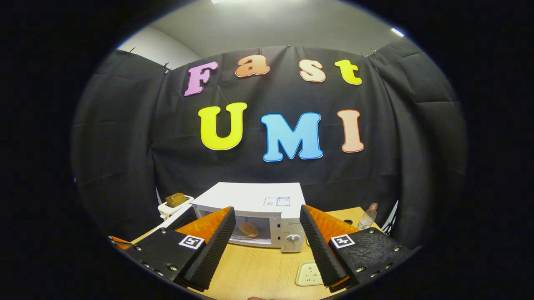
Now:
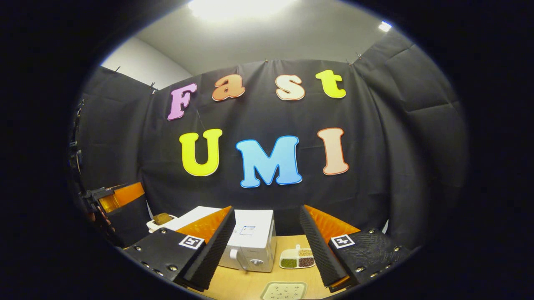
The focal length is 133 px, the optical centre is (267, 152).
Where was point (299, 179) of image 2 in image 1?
[320, 155]
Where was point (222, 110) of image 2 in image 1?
[246, 86]
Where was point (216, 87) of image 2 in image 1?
[240, 65]
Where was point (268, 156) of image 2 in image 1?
[293, 130]
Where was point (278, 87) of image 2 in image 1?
[301, 69]
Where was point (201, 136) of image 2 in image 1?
[224, 109]
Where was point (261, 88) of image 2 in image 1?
[285, 68]
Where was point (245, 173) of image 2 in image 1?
[269, 146]
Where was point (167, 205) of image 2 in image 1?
[181, 185]
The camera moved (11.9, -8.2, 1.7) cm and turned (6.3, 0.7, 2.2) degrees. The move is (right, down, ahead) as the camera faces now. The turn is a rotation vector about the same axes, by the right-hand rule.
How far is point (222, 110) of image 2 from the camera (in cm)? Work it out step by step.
Match in image 1: (246, 86)
Lens distortion: too large to triangulate
Estimated depth ≈ 73.5 cm
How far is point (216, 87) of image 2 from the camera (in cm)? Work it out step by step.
Match in image 1: (240, 65)
Lens distortion: too large to triangulate
Estimated depth ≈ 75.5 cm
